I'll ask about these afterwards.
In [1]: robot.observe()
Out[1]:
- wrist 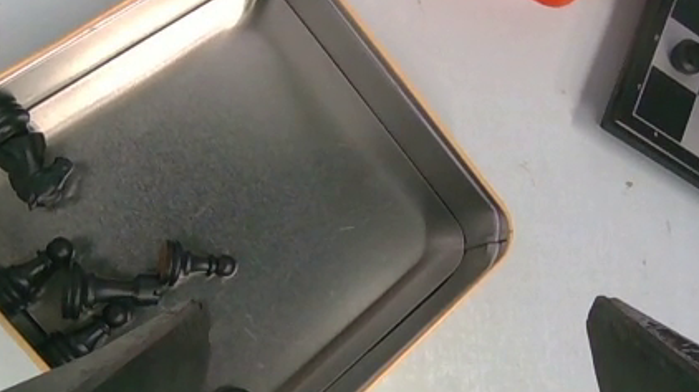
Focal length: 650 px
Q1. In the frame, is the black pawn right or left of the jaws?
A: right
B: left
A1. B

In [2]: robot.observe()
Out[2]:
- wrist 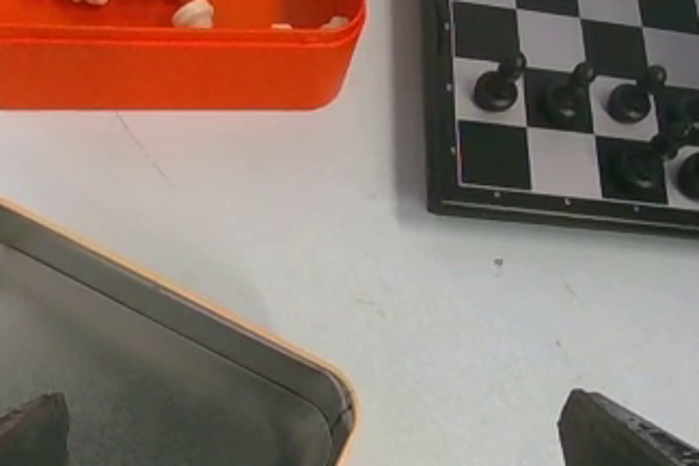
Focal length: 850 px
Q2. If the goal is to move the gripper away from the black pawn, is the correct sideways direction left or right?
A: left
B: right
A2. A

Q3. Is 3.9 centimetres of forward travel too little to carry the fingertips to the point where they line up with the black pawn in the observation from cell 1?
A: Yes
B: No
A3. A

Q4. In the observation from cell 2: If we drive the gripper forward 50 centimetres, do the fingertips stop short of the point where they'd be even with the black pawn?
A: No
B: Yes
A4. A

